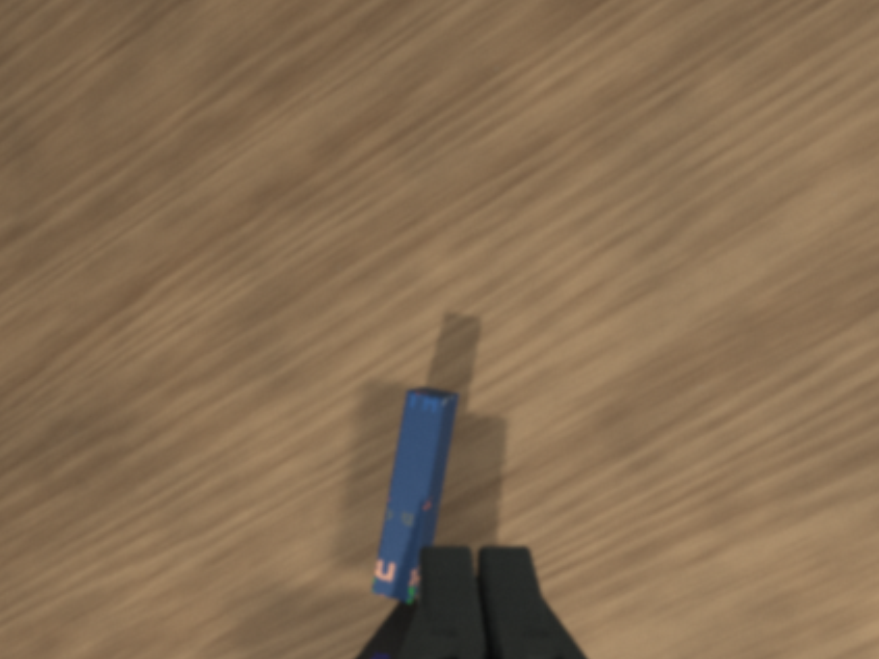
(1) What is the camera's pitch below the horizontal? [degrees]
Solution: 78
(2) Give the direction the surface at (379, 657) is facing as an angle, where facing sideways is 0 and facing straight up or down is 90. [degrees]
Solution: 0
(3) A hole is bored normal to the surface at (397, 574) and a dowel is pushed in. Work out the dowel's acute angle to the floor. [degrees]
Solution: 90
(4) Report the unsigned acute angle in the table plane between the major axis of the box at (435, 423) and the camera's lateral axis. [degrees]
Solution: 80
